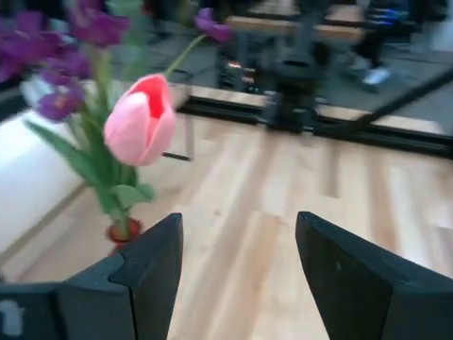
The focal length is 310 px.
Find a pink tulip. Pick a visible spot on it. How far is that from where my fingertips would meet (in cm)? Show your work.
Where the fingertips would meet: pixel (243, 226), depth ~ 11.0 cm
Pink tulip: pixel (141, 122), depth ~ 12.4 cm
Forward = object depth - fingertip depth = 12.4 - 11.0 = 1.4 cm
Right of the fingertips ~ -4.0 cm
Down from the fingertips ~ -4.0 cm
Distance = sqrt(forward**2 + right**2 + down**2) = sqrt(1.4**2 + (-4.0)**2 + (-4.0)**2) = 5.8 cm
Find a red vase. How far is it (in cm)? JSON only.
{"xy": [115, 235], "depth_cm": 32.3}
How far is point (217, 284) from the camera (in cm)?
40.4
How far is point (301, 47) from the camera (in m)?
0.670
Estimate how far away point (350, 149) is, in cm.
69.1
